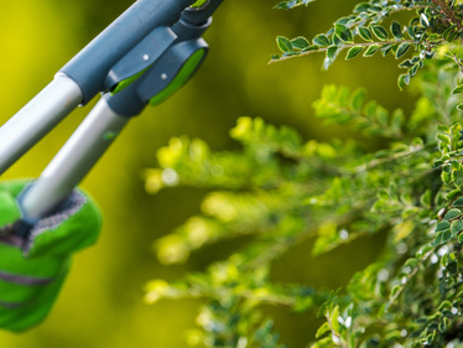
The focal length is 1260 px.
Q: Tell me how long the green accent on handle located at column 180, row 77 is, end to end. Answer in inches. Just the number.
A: 1.7
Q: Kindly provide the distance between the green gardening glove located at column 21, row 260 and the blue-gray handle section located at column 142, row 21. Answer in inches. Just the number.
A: 9.3
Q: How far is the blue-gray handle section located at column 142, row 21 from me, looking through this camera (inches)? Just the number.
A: 27.0
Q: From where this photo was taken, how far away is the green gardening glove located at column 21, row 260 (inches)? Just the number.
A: 33.5
